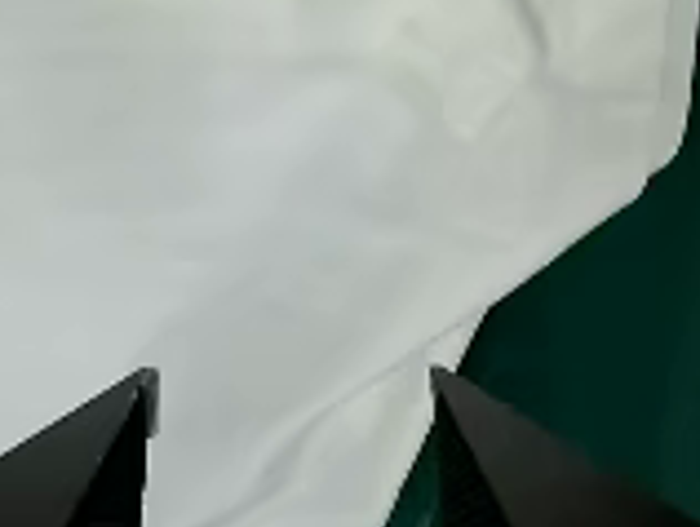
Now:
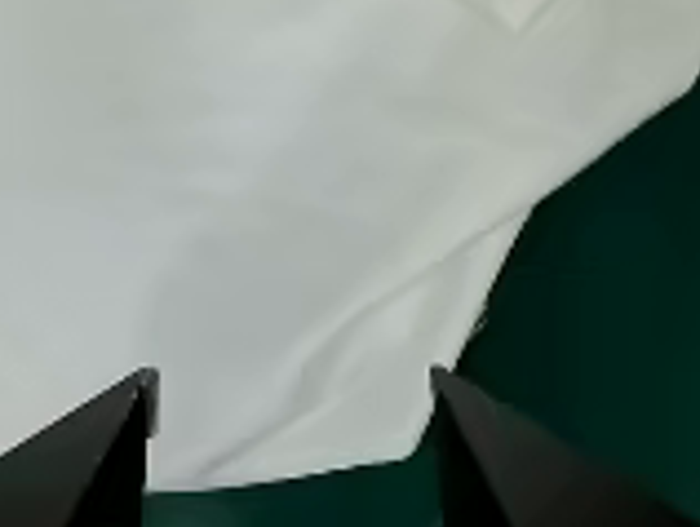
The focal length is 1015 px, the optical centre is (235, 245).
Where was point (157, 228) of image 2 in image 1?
[127, 317]
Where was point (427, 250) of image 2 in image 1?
[389, 344]
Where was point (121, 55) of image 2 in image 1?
[89, 155]
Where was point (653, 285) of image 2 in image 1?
[608, 377]
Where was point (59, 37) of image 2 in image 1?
[28, 137]
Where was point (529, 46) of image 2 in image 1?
[483, 154]
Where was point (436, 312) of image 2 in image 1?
[399, 401]
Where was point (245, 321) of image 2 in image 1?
[216, 406]
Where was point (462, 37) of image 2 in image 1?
[419, 145]
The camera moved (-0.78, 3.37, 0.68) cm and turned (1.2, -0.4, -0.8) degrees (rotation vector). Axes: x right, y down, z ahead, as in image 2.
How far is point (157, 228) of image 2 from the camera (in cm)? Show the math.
Match in image 1: (127, 317)
Lens distortion: small
Corrected for the turn = (127, 317) rotated by (-1.2, 0.4, 0.8) degrees = (133, 337)
Shift in y = 337 − 228 = 109 px
Pixels from centre = 337 − 245 = 92 px
Depth = (focal length × move down − pixels from centre × move ahead) ÷ shift = (1015 × 3.37 − 92 × 0.68) ÷ 109 = (3420.55 − 62.56) ÷ 109 = 3357.99 ÷ 109 = 30.8 cm
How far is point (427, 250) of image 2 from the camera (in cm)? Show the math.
Match in image 1: (389, 344)
Lens distortion: small
Corrected for the turn = (389, 344) rotated by (-1.2, 0.4, 0.8) degrees = (395, 368)
Shift in y = 368 − 250 = 118 px
Pixels from centre = 368 − 245 = 123 px
Depth = (focal length × move down − pixels from centre × move ahead) ÷ shift = (1015 × 3.37 − 123 × 0.68) ÷ 118 = (3420.55 − 83.64) ÷ 118 = 3336.91 ÷ 118 = 28.3 cm
